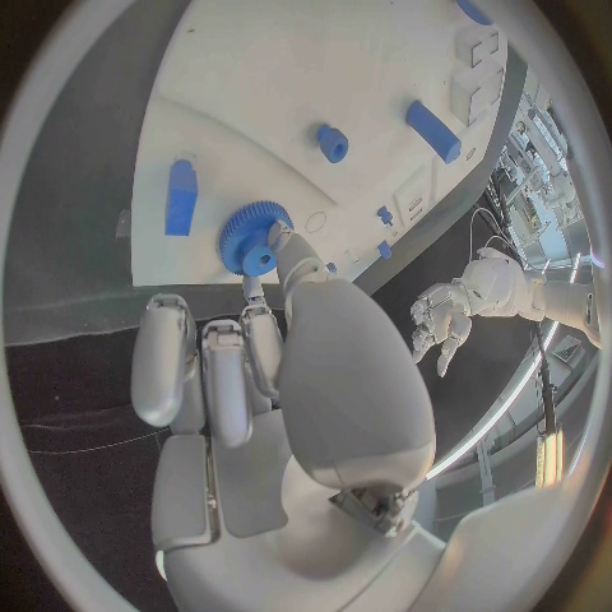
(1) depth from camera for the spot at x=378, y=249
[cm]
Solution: 30.1
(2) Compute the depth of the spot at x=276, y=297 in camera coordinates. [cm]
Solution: 24.9
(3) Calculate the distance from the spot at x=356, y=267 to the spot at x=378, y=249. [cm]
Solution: 5.1
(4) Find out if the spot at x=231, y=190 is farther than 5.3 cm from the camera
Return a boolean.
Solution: true
